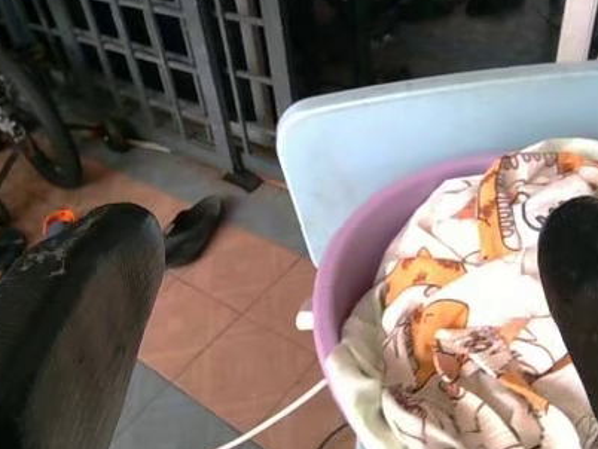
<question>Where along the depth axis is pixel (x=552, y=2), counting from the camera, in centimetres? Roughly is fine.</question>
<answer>98 centimetres</answer>
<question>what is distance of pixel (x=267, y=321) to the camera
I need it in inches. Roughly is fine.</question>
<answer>45 inches</answer>
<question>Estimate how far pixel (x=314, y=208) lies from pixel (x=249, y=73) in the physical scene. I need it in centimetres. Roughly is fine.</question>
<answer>85 centimetres</answer>
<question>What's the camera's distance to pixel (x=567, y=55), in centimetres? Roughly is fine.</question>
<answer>100 centimetres</answer>
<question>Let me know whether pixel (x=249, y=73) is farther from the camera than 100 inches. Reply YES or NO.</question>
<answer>NO</answer>
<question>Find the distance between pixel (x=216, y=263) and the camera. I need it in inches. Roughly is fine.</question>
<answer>50 inches</answer>
